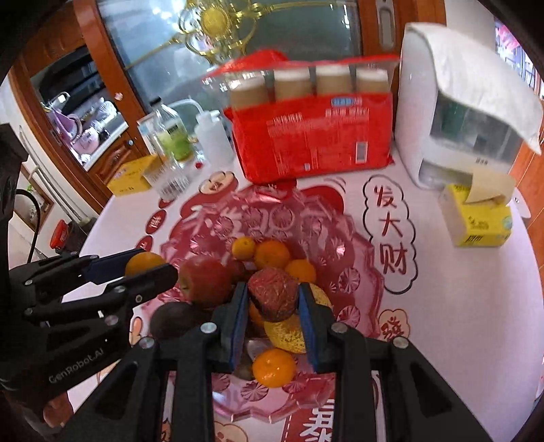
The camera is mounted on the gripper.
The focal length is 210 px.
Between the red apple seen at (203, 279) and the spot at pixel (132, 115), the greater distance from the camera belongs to the spot at pixel (132, 115).
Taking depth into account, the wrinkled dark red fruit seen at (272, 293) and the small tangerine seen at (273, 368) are 9.4 cm apart.
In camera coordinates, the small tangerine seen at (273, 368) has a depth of 15.4 cm.
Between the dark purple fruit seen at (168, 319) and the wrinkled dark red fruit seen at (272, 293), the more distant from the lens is the dark purple fruit.
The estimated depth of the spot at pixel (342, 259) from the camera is 22.6 cm.
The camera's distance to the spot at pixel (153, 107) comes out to 35.6 cm.
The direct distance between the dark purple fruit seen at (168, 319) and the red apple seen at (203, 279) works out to 5.8 cm.
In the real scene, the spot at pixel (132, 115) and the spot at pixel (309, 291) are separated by 68.2 cm, point to point.
